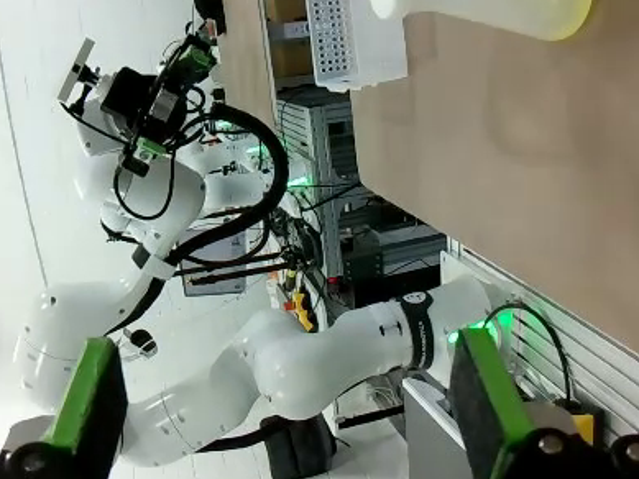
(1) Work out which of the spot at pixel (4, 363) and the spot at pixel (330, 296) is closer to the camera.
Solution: spot at pixel (330, 296)
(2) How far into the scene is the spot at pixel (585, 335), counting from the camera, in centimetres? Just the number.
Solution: 71
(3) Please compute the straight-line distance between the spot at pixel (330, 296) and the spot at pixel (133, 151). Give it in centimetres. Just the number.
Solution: 150
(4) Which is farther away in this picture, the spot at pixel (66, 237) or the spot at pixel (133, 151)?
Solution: spot at pixel (66, 237)
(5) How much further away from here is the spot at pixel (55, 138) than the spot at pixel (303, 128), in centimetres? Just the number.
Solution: 216
